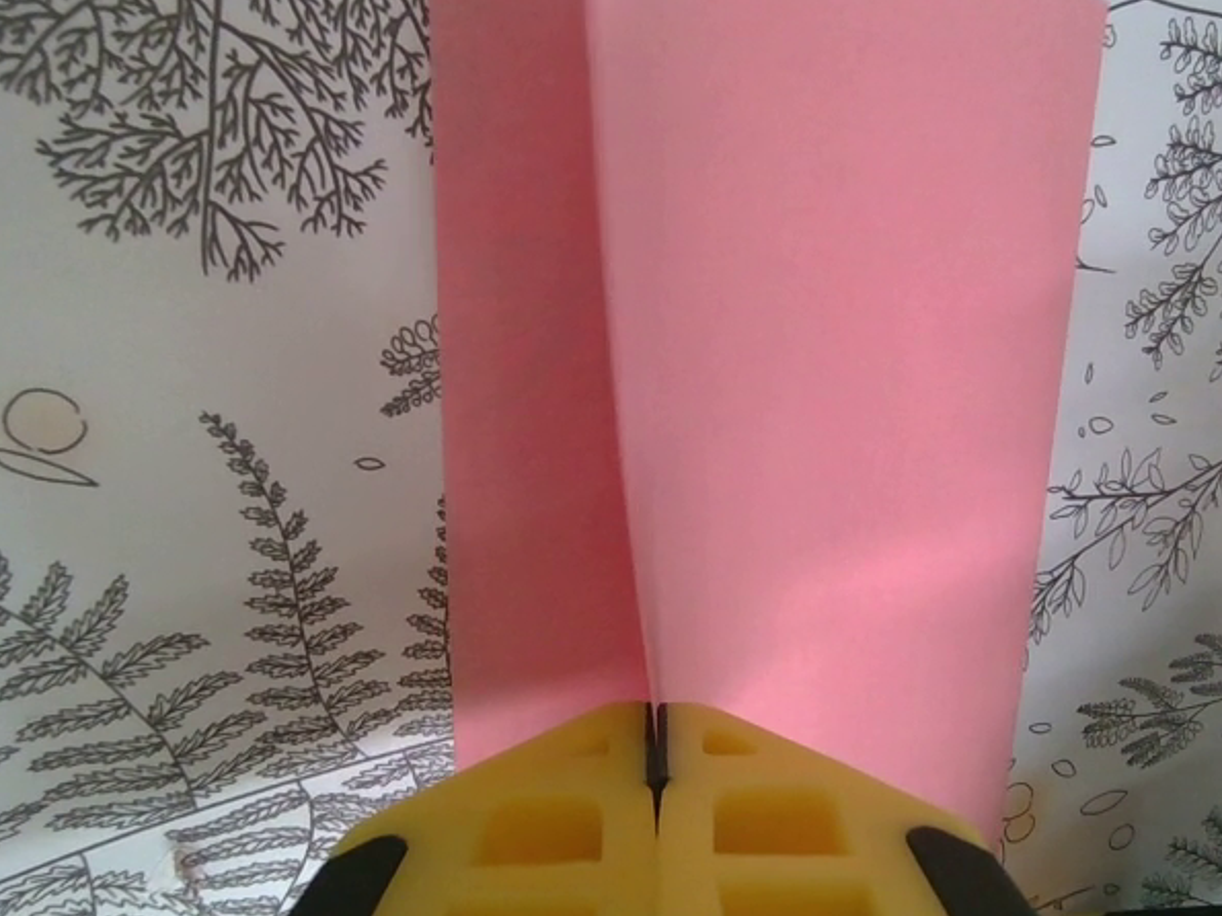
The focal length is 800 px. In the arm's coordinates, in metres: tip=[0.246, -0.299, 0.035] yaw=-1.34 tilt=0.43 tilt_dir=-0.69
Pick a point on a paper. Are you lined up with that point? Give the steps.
Paper: at (841, 368)
Going straight down, the gripper lands at: (610, 674)
Gap right in the image ≈ 0.035 m
Gap up in the image ≈ 0.040 m
Image right, in the arm's axes = (cos(yaw), sin(yaw)) = (cos(-1.34), sin(-1.34)) = (0.229, -0.973)
Image up, in the arm's axes = (-sin(yaw), cos(yaw)) = (0.973, 0.229)
Move = gap right × image right + gap up × image up = 0.035 × (0.229, -0.973) + 0.040 × (0.973, 0.229) = (0.047, -0.025) m
Goal = tip + move = (0.246, -0.299) + (0.047, -0.025) = (0.293, -0.324) m
Length of the move = √(0.047² + (-0.025)²) = 0.053 m
Lined up (within 0.02 m)? 0.053 ≥ 0.02, so no
